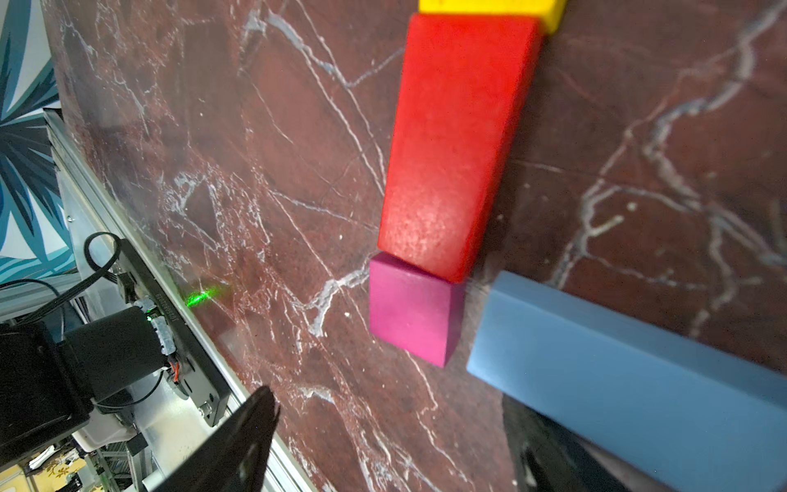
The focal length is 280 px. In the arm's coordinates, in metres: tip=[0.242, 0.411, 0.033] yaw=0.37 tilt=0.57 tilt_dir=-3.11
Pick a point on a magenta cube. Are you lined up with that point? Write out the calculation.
Magenta cube: at (416, 303)
Where the gripper would land: (419, 357)
Error right in the picture ≈ 0.006 m
Error up in the picture ≈ 0.033 m
Picture right, in the arm's axes = (cos(yaw), sin(yaw)) = (cos(0.37), sin(0.37)) = (0.932, 0.362)
Picture up, in the arm's axes = (-sin(yaw), cos(yaw)) = (-0.362, 0.932)
Move = error right × picture right + error up × picture up = 0.006 × (0.932, 0.362) + 0.033 × (-0.362, 0.932) = (-0.006, 0.033) m
Goal = tip + move = (0.242, 0.411) + (-0.006, 0.033) = (0.236, 0.444) m
Distance to move = √((-0.006)² + 0.033²) = 0.034 m
Lined up (within 0.02 m)? 0.034 ≥ 0.02, so no
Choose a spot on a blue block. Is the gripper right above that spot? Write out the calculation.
Blue block: at (676, 405)
Where the gripper would land: (419, 357)
Error right in the picture ≈ 0.068 m
Error up in the picture ≈ 0.028 m, after correcting for the viewing angle (in raw pixels, the point is below the landing spot)
Picture right, in the arm's axes = (cos(yaw), sin(yaw)) = (cos(0.37), sin(0.37)) = (0.932, 0.362)
Picture up, in the arm's axes = (-sin(yaw), cos(yaw)) = (-0.362, 0.932)
Move = error right × picture right + error up × picture up = 0.068 × (0.932, 0.362) + 0.028 × (-0.362, 0.932) = (0.053, 0.051) m
Goal = tip + move = (0.242, 0.411) + (0.053, 0.051) = (0.295, 0.462) m
Distance to move = √(0.053² + 0.051²) = 0.074 m
Lined up (within 0.02 m)? 0.074 ≥ 0.02, so no
